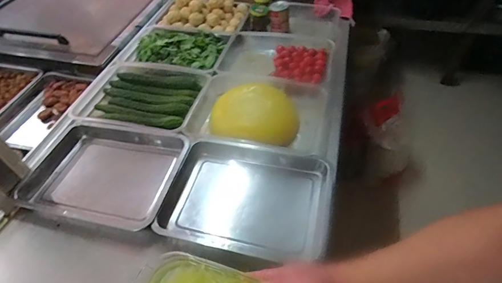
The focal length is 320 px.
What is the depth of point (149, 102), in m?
0.921
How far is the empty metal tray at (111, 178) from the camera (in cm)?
77.6
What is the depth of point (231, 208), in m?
0.676
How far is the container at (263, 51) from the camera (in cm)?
107.2
